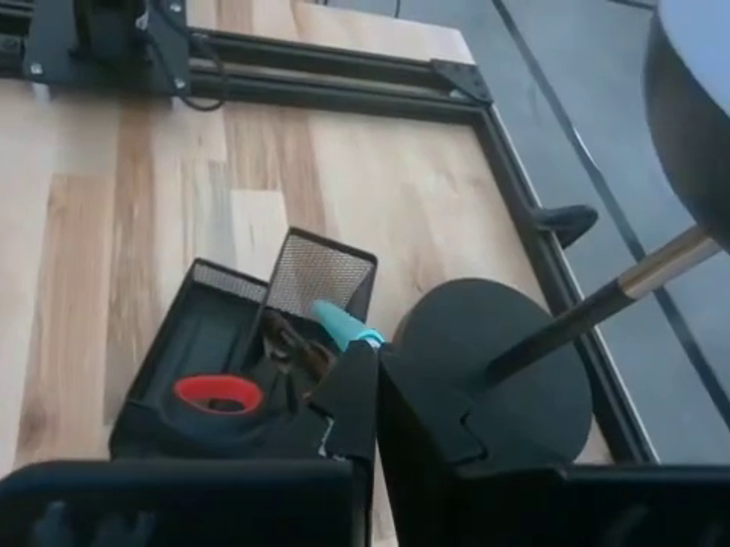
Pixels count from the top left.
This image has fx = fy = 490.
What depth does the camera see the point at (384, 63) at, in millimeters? About 525 mm.
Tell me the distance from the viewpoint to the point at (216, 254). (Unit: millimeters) About 360 mm.
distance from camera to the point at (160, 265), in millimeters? About 339 mm.
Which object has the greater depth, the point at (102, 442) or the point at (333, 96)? The point at (333, 96).
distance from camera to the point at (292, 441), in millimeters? About 62 mm.
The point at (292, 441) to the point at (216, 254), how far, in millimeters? About 317 mm.
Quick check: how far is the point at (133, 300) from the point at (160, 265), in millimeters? About 33 mm.
